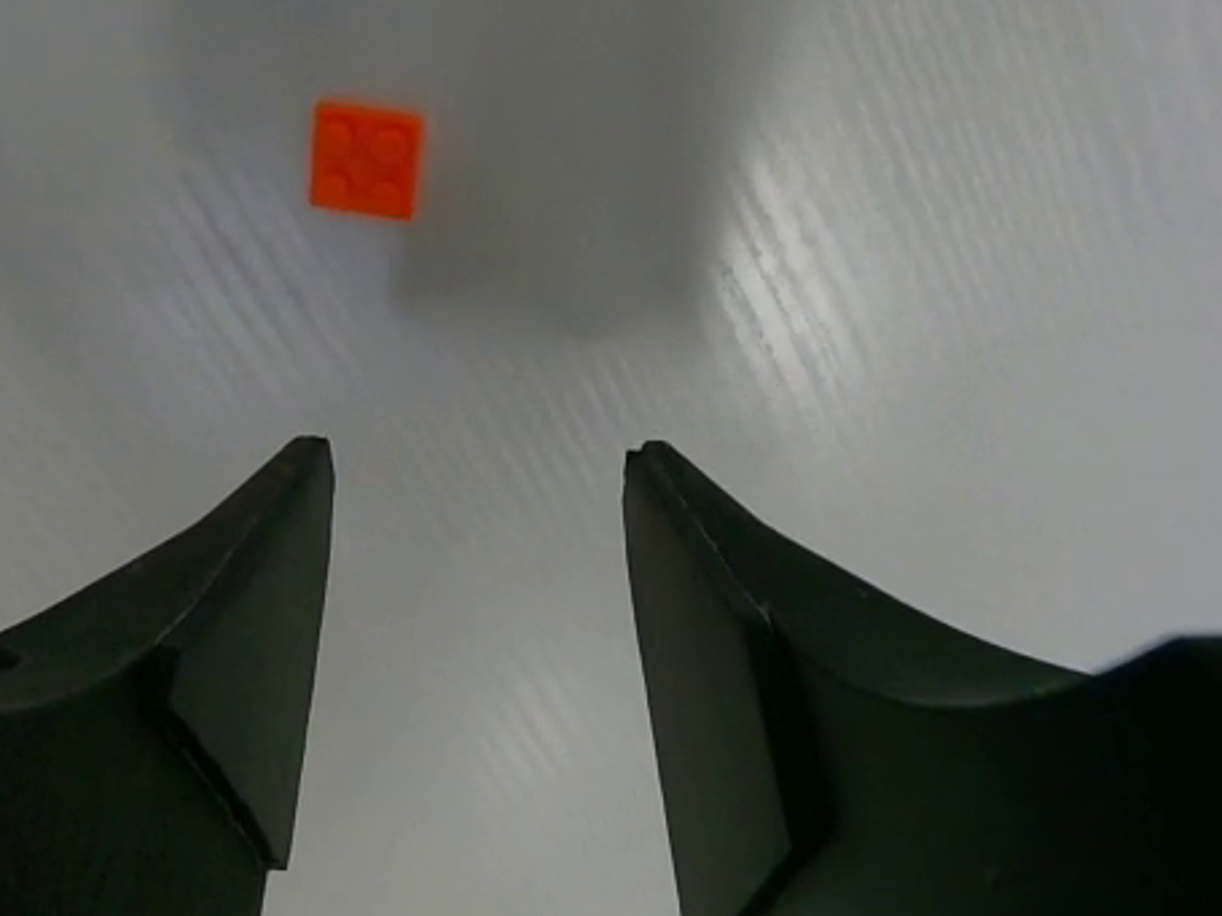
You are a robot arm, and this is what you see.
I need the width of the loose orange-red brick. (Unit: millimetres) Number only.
17

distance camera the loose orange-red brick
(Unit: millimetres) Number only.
160

